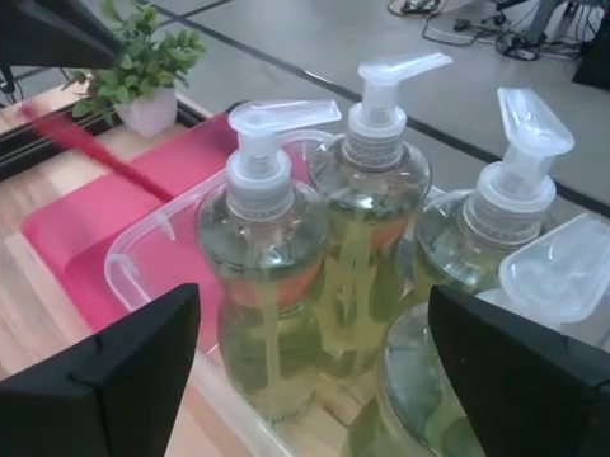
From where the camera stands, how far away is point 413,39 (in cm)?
261.6

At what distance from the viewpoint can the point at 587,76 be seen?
2153mm

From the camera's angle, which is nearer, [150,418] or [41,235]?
[150,418]

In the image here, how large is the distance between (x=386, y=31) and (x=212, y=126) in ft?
8.570

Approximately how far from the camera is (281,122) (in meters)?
0.148

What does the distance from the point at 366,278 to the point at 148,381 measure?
6.87 inches

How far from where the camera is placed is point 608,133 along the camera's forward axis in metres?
1.884

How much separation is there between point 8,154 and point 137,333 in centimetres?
56.7

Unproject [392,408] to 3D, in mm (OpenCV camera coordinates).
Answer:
(28, 58, 133)

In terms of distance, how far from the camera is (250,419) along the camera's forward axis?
17.2 centimetres

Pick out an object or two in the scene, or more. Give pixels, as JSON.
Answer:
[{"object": "thin red blurred brush", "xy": [92, 145]}]

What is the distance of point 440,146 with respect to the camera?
1.869m

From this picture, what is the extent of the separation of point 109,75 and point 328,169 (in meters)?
0.376

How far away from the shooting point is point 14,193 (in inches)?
18.54

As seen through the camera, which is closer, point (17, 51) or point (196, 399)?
point (17, 51)

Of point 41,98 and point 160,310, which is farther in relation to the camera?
point 41,98

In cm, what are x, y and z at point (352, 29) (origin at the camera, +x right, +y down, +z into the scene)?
(30.9, -131.4, 274.1)

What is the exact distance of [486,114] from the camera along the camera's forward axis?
202.3cm
